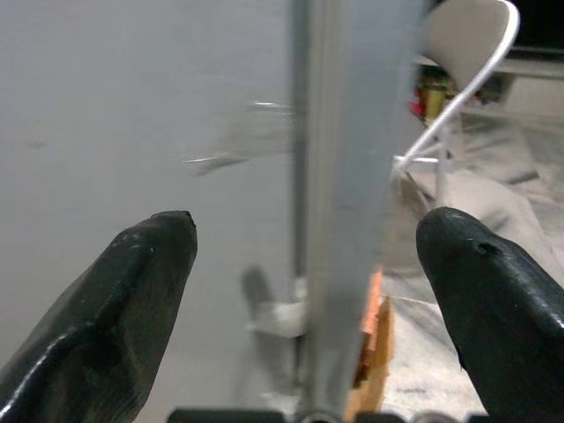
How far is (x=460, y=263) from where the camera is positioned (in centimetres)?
8.1

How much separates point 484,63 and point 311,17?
0.82 metres

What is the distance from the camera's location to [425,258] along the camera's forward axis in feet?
0.33

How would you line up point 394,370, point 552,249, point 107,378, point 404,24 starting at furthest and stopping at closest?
point 552,249, point 394,370, point 404,24, point 107,378

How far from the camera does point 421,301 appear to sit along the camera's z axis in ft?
3.29

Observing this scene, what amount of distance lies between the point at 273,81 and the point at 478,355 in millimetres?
114

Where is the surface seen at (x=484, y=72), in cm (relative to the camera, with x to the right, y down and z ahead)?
(42.9, -29.1, 76.3)

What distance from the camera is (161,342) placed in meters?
0.08

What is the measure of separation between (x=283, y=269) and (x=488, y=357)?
0.459 ft

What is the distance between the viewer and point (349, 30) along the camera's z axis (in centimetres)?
11.1

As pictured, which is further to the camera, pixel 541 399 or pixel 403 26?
pixel 403 26

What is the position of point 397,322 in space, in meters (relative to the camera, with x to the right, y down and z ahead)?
(0.305, 0.303, 0.955)

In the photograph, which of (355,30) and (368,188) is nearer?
(355,30)

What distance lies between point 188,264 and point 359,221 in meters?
0.08

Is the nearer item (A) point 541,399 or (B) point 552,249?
(A) point 541,399

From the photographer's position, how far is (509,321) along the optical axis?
6.5cm

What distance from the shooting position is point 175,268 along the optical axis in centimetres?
8.7

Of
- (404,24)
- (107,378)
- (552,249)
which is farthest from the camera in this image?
(552,249)

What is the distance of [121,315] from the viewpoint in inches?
2.38

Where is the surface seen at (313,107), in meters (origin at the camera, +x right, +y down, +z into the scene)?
(0.011, -0.036, 0.130)

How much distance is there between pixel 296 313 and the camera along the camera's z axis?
0.715 ft

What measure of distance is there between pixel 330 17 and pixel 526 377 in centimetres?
10.6

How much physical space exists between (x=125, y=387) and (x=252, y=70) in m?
0.11
